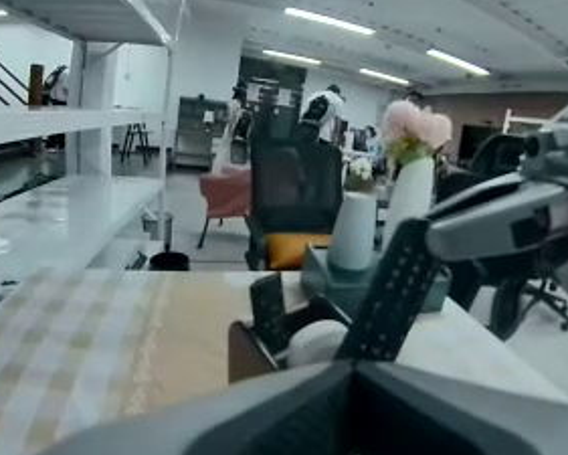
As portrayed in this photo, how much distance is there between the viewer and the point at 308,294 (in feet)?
1.745

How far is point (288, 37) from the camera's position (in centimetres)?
438.9

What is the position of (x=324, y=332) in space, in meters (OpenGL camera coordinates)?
(0.030, -0.084, -0.233)

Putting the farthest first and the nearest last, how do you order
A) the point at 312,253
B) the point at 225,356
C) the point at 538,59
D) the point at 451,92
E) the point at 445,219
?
the point at 451,92, the point at 538,59, the point at 312,253, the point at 225,356, the point at 445,219

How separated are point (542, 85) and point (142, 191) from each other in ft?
17.671

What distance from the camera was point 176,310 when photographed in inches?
18.39

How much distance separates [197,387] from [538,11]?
416.9 cm

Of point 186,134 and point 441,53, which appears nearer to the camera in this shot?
point 441,53

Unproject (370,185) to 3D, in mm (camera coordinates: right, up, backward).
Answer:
(660, 327, -2244)

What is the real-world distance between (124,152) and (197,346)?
4362 mm

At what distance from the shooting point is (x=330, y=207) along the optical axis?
1.527m

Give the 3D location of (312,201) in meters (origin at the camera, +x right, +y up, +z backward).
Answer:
(0.138, 0.130, -1.495)

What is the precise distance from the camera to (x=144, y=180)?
1838 mm

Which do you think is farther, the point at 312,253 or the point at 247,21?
the point at 247,21

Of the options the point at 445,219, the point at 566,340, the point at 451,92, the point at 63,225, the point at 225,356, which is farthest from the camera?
the point at 451,92

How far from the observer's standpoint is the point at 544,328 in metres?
1.677

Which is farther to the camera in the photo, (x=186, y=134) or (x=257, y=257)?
(x=186, y=134)

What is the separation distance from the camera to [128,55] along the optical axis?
4202 millimetres

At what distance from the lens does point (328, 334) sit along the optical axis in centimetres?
23.2

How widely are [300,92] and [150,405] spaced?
485.3cm

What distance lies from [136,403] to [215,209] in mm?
2188

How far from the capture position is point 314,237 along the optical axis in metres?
1.449

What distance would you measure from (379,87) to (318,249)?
480.8 cm
